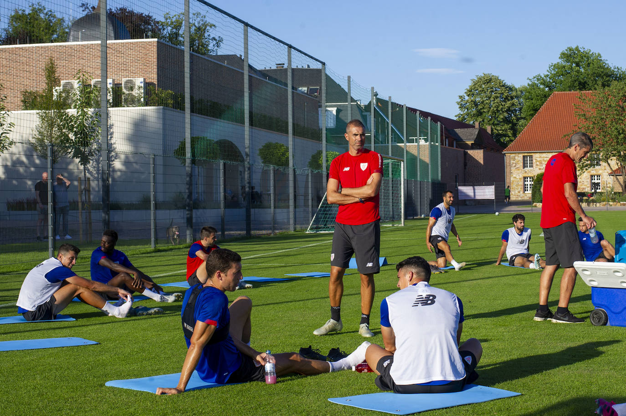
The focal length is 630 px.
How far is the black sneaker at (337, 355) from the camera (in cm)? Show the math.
Edge pixels: (326, 357), (348, 354)
True size parallel to the image plane: about 18.3 cm
Size in pixels = sqrt((348 - 326)^2 + (357 - 354)^2) = 22 px
Distance from the camera = focal length * true size / size in pixels = 630 * 18.3 / 22 = 524.0 cm
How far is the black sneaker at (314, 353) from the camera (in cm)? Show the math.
Edge pixels: (298, 351), (326, 357)
True size parallel to the image plane: about 23.8 cm
Size in pixels = sqrt((326 - 298)^2 + (357 - 351)^2) = 29 px
Distance from the camera = focal length * true size / size in pixels = 630 * 23.8 / 29 = 517.0 cm
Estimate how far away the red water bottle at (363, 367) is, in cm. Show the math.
Edge pixels: (364, 360), (372, 372)
True size parallel to the image plane: about 11.5 cm
Size in pixels = sqrt((372 - 364)^2 + (372 - 360)^2) = 14 px
Distance from the camera = focal length * true size / size in pixels = 630 * 11.5 / 14 = 517.5 cm
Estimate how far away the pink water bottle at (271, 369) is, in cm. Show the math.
Edge pixels: (268, 350), (271, 384)
True size parallel to the image plane: about 25.8 cm
Size in pixels = sqrt((271 - 268)^2 + (384 - 350)^2) = 34 px
Distance from the camera = focal length * true size / size in pixels = 630 * 25.8 / 34 = 478.1 cm
